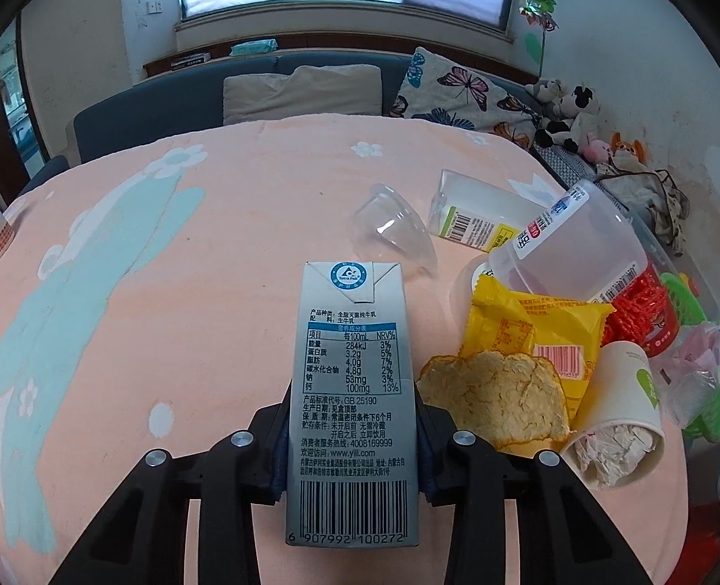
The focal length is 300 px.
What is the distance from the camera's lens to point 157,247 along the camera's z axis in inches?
8.42

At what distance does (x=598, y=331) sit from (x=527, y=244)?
6.9 centimetres

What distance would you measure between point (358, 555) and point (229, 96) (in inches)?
48.25

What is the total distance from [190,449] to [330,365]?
107 millimetres

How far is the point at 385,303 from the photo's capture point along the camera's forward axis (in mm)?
109

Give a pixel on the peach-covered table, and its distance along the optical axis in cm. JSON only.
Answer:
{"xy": [159, 319], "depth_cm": 17.2}

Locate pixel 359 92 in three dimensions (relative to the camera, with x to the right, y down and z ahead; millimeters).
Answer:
(5, -710, 870)

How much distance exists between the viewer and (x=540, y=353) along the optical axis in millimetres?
138

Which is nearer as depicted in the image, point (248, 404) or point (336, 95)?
point (248, 404)

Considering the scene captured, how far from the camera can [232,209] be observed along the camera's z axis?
247 millimetres

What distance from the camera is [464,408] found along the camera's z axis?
0.142m

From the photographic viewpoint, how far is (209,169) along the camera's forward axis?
29.4 cm

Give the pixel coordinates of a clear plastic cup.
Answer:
[394, 228]

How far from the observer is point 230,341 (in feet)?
0.553

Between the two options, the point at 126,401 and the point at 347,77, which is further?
the point at 347,77

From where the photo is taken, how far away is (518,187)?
1.080 feet

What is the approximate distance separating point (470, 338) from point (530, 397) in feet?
0.157

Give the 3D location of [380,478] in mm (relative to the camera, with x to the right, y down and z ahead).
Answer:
(6, 53, 72)

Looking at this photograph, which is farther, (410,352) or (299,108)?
(299,108)

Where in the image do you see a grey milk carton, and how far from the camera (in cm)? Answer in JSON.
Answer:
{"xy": [353, 391], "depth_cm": 8.9}
